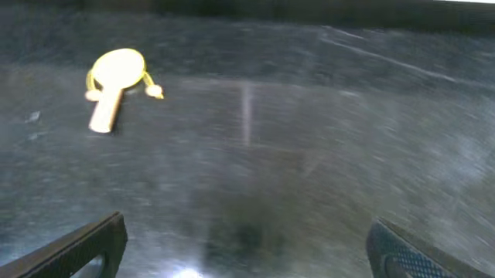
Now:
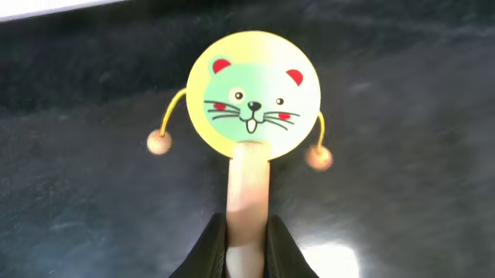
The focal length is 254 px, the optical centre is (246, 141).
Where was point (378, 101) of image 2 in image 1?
[362, 104]
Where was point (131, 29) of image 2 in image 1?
[191, 19]
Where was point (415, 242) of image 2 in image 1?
[374, 214]
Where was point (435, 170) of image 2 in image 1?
[399, 163]
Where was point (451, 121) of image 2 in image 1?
[418, 130]
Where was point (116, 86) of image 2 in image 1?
[168, 52]
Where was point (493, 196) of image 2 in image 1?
[444, 193]
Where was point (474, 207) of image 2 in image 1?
[428, 198]
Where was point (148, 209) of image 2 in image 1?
[165, 140]
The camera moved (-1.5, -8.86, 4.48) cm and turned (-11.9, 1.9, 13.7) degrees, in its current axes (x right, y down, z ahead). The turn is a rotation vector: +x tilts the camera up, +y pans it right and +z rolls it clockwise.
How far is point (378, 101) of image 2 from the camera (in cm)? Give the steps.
In image 1: (362, 104)
Lens distortion: small
Without the rotation = (362, 104) rotated by (11.9, -1.9, -13.7) degrees = (340, 21)
Shift in y = 21 - 101 = -80 px
Pixels from centre = 21 - 141 = -120 px
Depth = (focal length × move down - pixels from centre × move ahead) / shift = (254 × (-8.86) - (-120) × 4.48) / (-80) = (-2250.44 - (-537.6)) / (-80) = -1712.84 / (-80) = 21.4 cm
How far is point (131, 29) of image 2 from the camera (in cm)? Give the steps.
In image 1: (191, 19)
Lens distortion: small
Without the rotation = (191, 19) rotated by (11.9, -1.9, -13.7) degrees = (136, -34)
Shift in y = -34 - 29 = -63 px
Pixels from centre = -34 - 141 = -175 px
Depth = (focal length × move down - pixels from centre × move ahead) / shift = (254 × (-8.86) - (-175) × 4.48) / (-63) = (-2250.44 - (-784)) / (-63) = -1466.44 / (-63) = 23.3 cm
